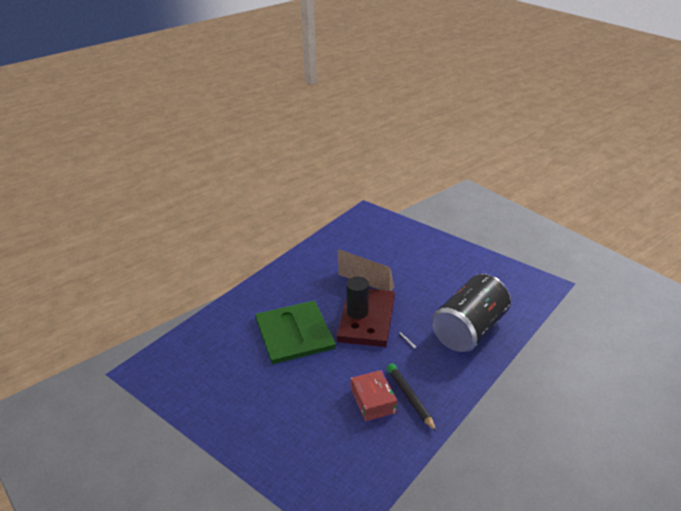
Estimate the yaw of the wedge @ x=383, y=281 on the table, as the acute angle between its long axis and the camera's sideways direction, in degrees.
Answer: 32
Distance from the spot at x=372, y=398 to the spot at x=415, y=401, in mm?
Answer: 58
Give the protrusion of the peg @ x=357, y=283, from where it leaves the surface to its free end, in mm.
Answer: 56
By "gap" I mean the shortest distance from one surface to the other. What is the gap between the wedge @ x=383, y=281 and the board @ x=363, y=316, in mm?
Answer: 10
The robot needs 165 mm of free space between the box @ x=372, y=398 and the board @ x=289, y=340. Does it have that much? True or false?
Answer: false
